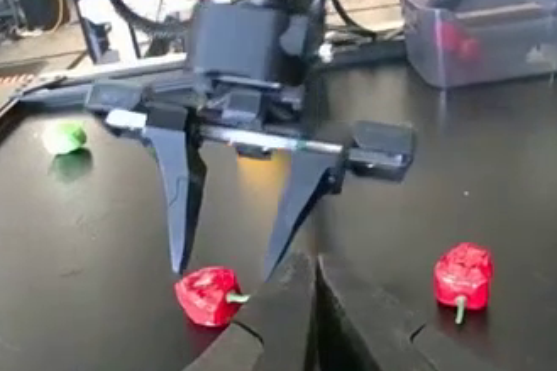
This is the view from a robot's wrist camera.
What's the small red pepper located at 464,265's width? -> 2.6 cm
Where along the depth axis is the grey bin, counting from the camera? -> 52.1 cm
distance the small red pepper located at 464,265 and the grey bin located at 507,36 -> 33.2 cm
Tell me the actual length of the small red pepper located at 464,265. -> 4.0 cm
